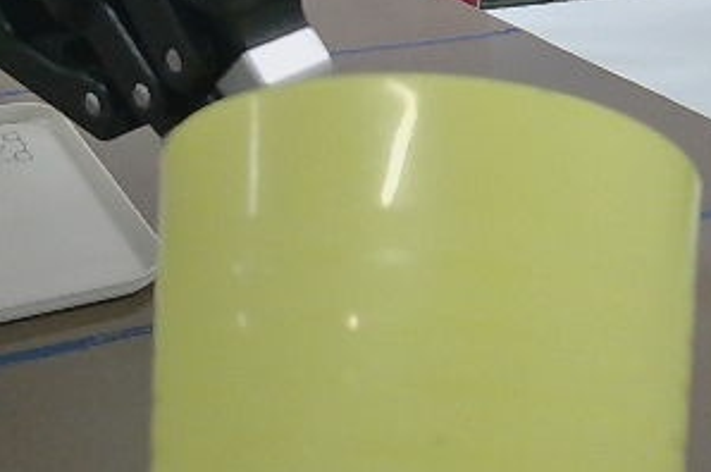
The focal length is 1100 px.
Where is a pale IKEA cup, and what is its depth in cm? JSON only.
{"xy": [421, 330], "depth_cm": 12.5}
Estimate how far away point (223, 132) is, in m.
0.14
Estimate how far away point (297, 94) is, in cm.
13.5
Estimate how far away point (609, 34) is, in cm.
146.3
